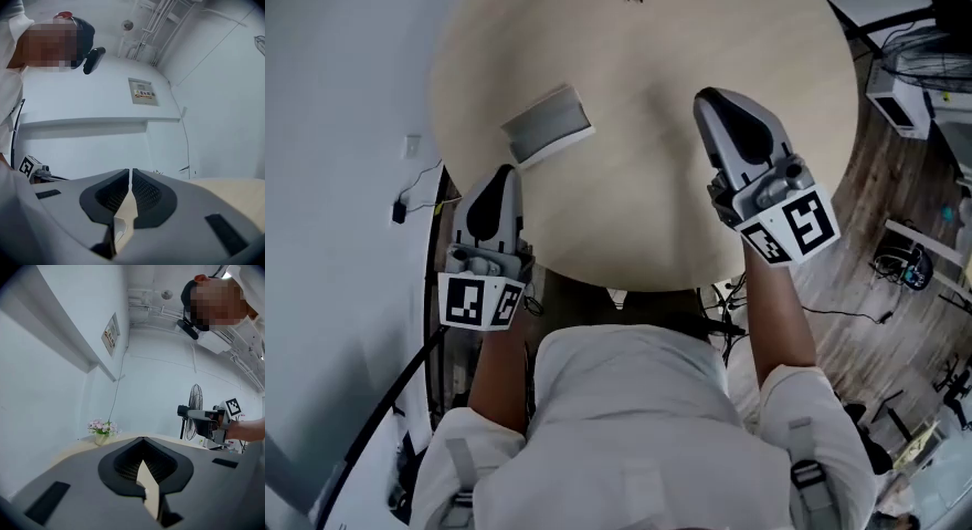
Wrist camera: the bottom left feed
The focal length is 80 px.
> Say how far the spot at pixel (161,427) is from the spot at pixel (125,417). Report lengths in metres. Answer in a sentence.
The estimated distance from the spot at pixel (125,417) to the spot at pixel (161,427) is 0.764 metres.
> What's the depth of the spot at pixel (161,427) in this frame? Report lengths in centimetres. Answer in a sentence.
In camera coordinates, the spot at pixel (161,427) has a depth of 147.4 centimetres.
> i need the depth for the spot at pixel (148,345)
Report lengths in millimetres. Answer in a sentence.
The spot at pixel (148,345) lies at roughly 1671 millimetres from the camera.
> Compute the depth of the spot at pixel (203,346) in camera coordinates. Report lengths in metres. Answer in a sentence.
Along the camera's viewing axis, the spot at pixel (203,346) is 1.537 metres out.
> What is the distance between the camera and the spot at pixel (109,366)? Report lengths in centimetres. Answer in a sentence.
The distance between the lens and the spot at pixel (109,366) is 106.4 centimetres.
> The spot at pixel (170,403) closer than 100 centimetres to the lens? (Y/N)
N
